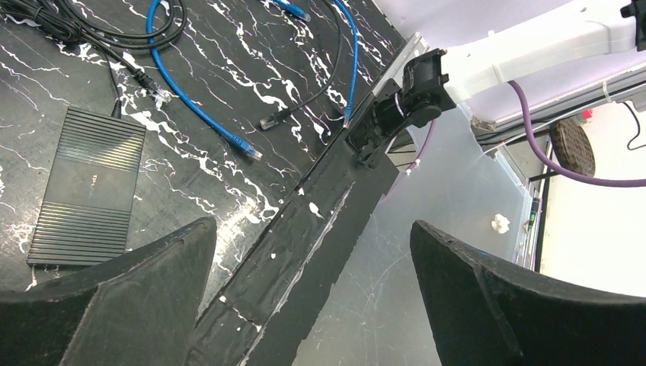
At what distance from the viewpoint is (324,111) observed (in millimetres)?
515

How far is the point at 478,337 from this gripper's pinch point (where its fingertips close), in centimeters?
8.1

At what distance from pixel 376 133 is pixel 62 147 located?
16.73 inches

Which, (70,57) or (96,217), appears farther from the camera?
(70,57)

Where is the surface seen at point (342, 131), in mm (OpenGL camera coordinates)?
(40, 87, -527)

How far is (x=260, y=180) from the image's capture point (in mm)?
419

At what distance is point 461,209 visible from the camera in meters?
0.67

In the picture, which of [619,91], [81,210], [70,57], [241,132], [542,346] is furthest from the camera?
[619,91]

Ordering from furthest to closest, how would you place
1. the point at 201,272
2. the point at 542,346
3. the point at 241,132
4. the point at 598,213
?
the point at 598,213 → the point at 241,132 → the point at 201,272 → the point at 542,346

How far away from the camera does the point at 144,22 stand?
38.1cm

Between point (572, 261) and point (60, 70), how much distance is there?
2.85 metres

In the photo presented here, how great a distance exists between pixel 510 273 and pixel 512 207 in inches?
33.05

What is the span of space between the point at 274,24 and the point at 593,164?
1.84m

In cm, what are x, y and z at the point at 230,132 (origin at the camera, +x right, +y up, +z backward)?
(-10.8, 6.7, -41.1)

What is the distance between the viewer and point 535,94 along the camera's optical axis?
697 mm

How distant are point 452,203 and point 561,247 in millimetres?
2321

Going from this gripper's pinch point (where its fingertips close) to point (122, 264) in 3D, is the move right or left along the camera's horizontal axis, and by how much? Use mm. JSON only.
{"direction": "left", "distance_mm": 51}

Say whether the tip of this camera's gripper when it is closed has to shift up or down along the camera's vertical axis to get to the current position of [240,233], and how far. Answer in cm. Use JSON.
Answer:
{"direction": "down", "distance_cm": 3.8}

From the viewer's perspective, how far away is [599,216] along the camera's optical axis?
7.654ft

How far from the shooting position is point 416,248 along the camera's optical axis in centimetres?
14.0

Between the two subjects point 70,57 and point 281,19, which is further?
point 281,19

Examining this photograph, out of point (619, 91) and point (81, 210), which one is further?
point (619, 91)

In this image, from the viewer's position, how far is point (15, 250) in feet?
0.88

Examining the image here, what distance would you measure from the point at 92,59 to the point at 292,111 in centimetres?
24.3

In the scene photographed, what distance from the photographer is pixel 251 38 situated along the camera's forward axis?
46.6 centimetres

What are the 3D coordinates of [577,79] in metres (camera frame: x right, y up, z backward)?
(0.515, 0.211, -0.644)

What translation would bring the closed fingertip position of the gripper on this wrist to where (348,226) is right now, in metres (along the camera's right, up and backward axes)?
(0.048, -0.041, -0.334)
